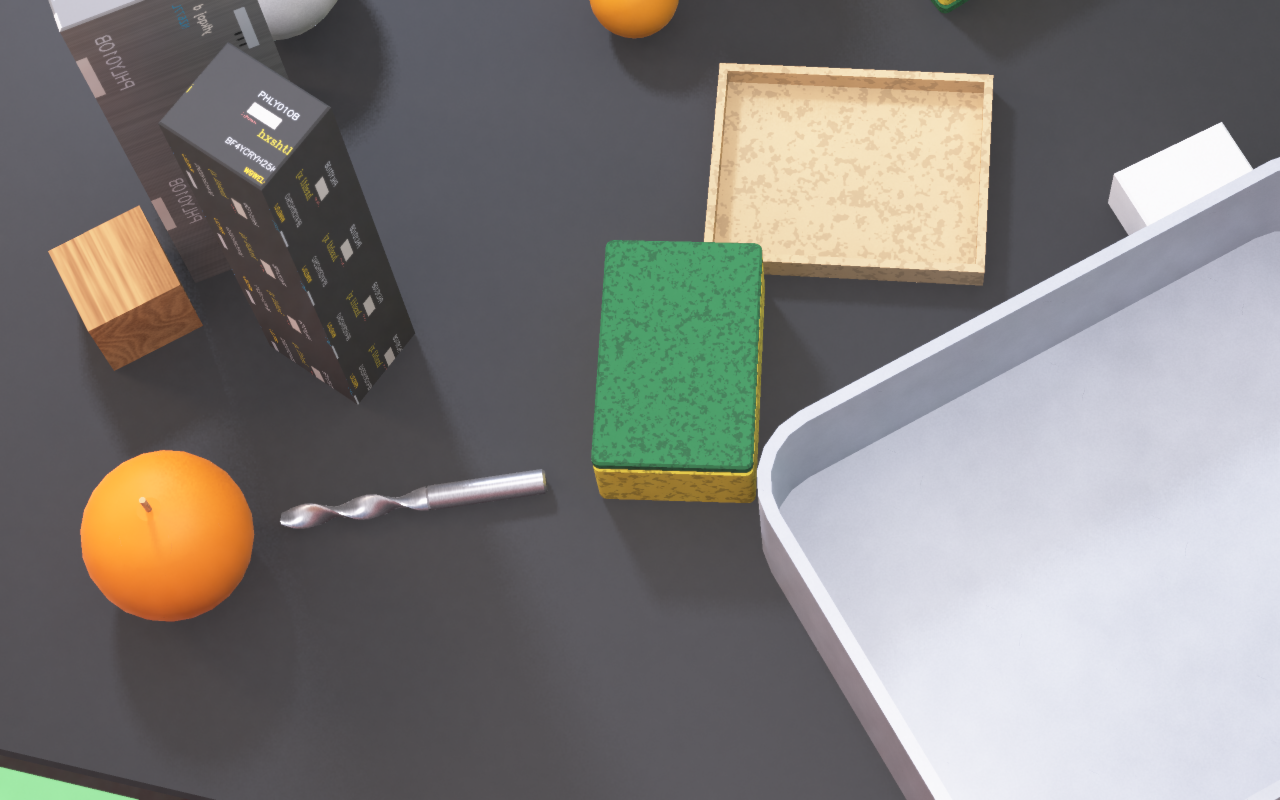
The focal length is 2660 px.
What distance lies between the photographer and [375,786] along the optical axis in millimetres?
1027

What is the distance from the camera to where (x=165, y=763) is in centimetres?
103.6

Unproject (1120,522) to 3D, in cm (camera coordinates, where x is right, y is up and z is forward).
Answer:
(18.8, -4.8, 104.2)

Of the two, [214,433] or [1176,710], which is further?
[214,433]

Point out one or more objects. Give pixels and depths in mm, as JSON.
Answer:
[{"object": "box", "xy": [290, 220], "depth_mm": 939}, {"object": "tray", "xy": [853, 171], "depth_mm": 1108}]

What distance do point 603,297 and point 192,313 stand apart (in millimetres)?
174

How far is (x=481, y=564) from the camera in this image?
1.06 meters

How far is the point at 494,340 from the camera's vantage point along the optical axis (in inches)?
43.07

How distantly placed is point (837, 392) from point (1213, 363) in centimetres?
16.6

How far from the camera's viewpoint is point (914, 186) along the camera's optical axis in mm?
1103

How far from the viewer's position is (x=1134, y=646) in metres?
1.02

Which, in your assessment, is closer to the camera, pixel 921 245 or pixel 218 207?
pixel 218 207

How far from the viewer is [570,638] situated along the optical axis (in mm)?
1043

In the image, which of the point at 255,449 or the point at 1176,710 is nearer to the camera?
the point at 1176,710

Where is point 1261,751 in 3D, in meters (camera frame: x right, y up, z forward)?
(0.235, -0.133, 1.004)

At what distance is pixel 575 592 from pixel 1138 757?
0.23 metres

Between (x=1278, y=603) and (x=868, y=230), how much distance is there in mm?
224

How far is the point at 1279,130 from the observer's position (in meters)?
1.10
